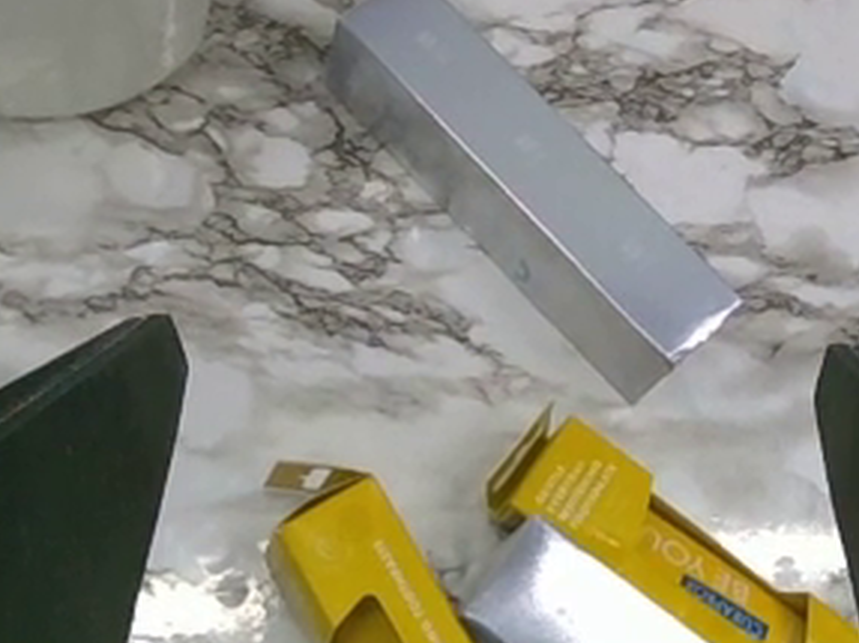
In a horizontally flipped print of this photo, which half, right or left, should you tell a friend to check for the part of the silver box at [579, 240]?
Left.

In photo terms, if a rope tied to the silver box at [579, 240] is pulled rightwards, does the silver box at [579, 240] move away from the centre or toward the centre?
Away from the centre.

